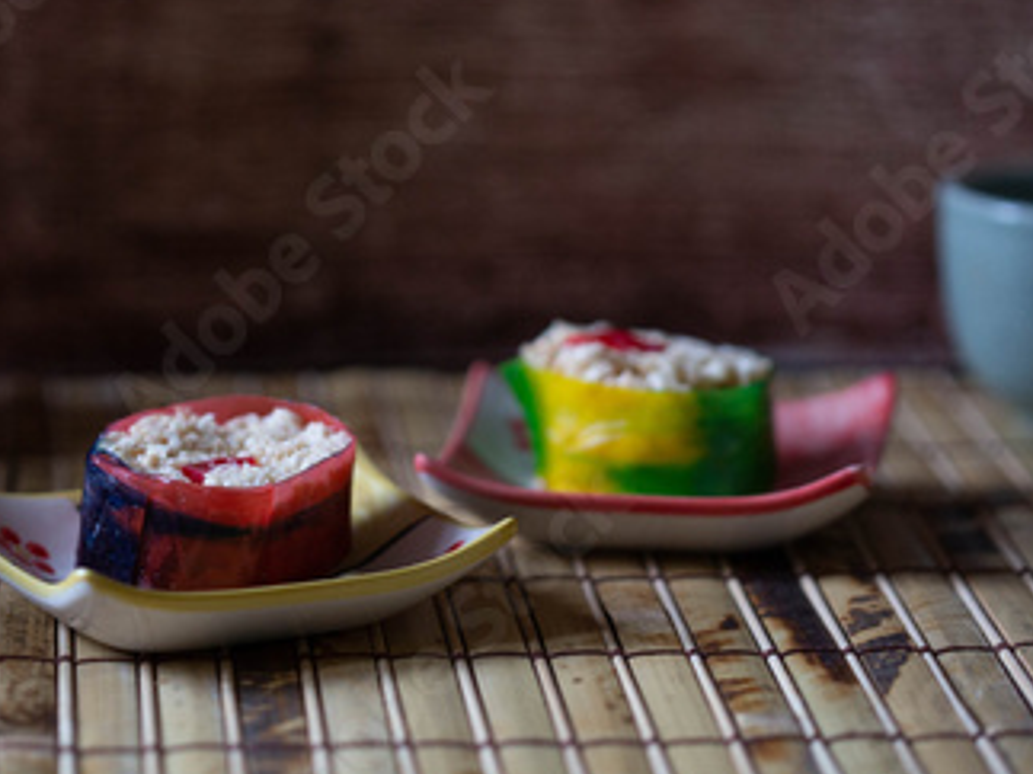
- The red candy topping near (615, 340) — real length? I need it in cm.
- approximately 2 cm
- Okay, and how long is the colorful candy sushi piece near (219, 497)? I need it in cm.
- approximately 5 cm
